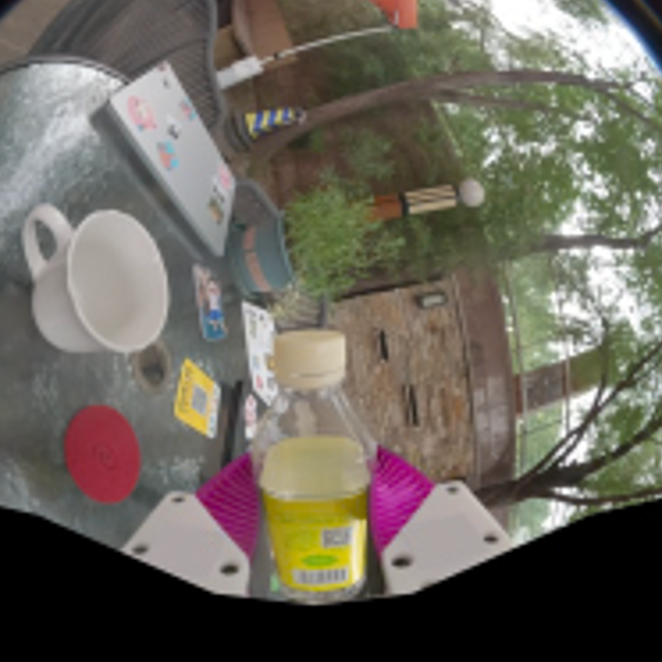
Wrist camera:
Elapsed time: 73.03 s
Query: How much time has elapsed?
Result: 73.03 s
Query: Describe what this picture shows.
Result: A gripper with magenta fingers is at a bottle with a yellow label, beside an outdoor table holding a mug, a red disc and a sticker-covered laptop, with plants, trees and a stone wall behind.
Query: How much farther off is the point located at (176,133) than the white cup located at (101,279) (cm)?
Result: That's about 15.7 cm.
Query: For this image, determine the depth of the surface at (539,144). Give it in cm.
Result: 233.6 cm or so.
Query: Where along the depth axis is the red lid located at (101,453), counting from the camera (cm)?
Result: It's 19.6 cm away.
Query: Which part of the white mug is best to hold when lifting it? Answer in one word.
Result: Handle
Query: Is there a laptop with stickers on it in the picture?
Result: Yes, there is.
Query: Distance of the point located at (193,396) from the lens (cm)?
Result: About 36.1 cm.
